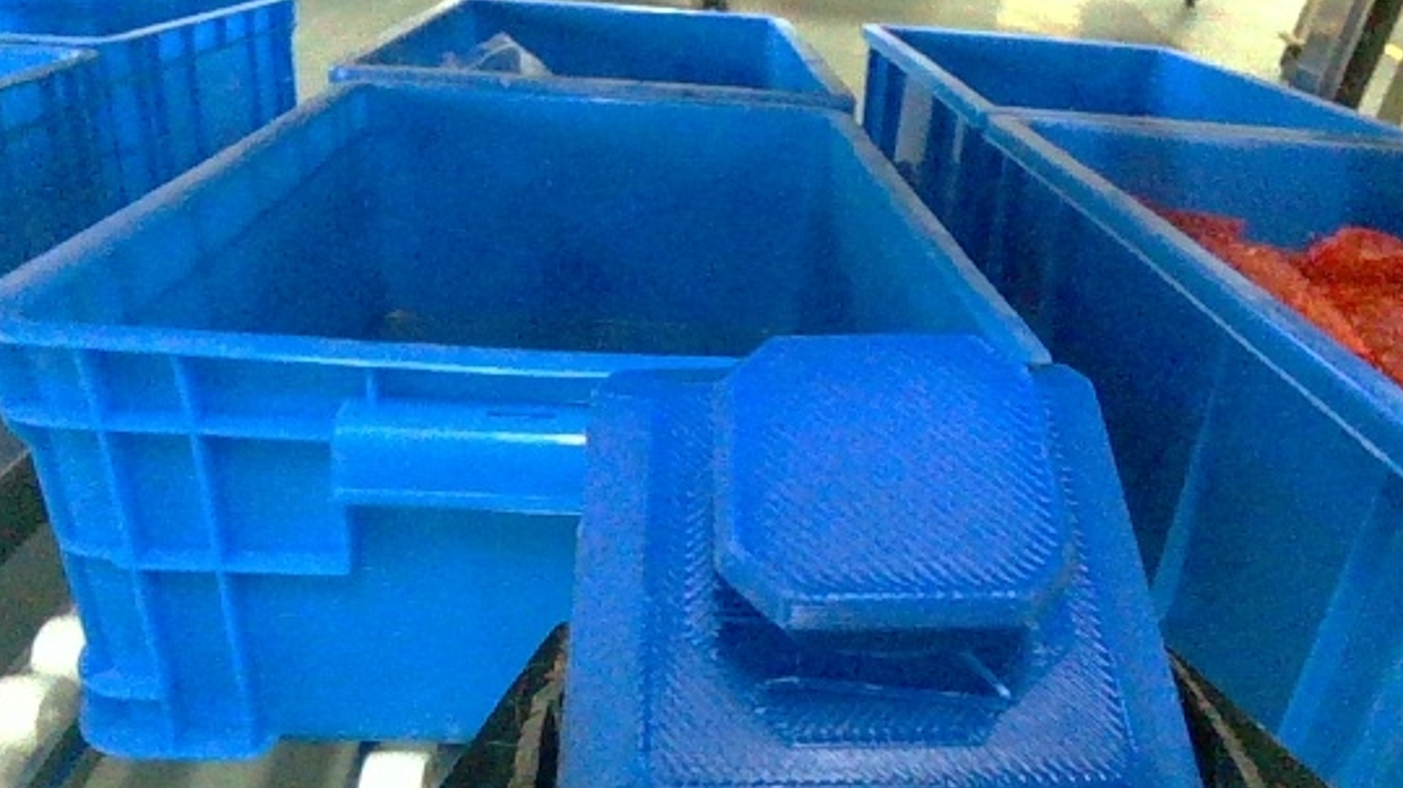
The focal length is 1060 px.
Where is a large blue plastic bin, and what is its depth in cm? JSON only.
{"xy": [881, 768], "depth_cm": 6.3}
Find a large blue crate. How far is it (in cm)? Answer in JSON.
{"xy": [295, 386], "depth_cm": 29.1}
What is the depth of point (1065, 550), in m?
0.065
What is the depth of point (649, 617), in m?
0.070
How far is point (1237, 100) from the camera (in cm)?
97.9
